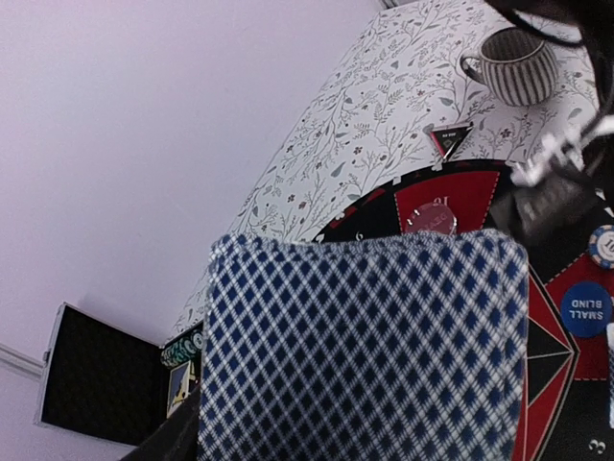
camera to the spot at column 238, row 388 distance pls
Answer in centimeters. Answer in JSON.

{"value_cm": 6.3}

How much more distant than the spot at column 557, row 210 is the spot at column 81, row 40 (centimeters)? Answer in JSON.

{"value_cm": 29.5}

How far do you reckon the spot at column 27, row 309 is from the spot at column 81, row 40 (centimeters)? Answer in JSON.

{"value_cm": 49.1}

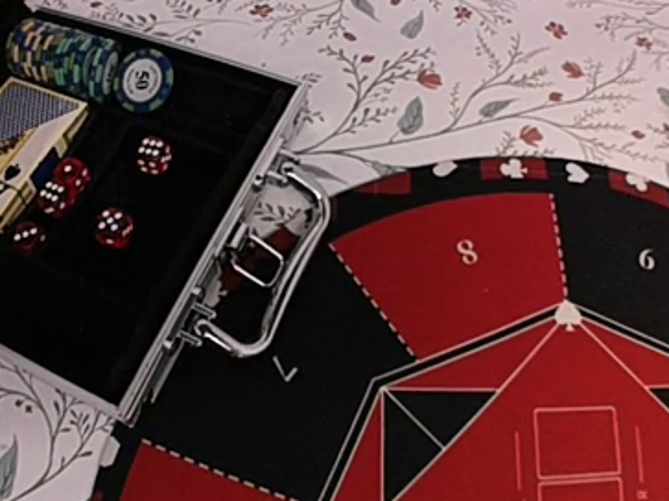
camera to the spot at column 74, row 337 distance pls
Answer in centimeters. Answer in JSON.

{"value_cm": 28.2}

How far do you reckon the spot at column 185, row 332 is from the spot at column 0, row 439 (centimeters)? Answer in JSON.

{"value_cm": 11.6}

